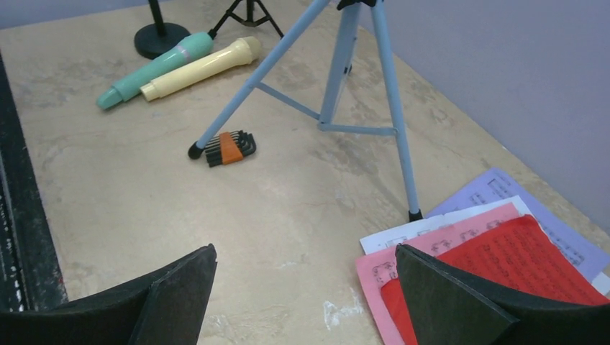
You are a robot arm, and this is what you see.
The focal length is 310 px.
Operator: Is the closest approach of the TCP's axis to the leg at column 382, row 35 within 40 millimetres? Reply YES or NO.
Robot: NO
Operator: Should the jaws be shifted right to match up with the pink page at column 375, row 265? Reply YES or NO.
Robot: YES
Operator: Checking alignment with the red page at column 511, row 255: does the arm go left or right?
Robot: right
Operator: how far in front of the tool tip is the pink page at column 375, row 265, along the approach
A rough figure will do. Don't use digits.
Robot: one hundred thirty-four millimetres
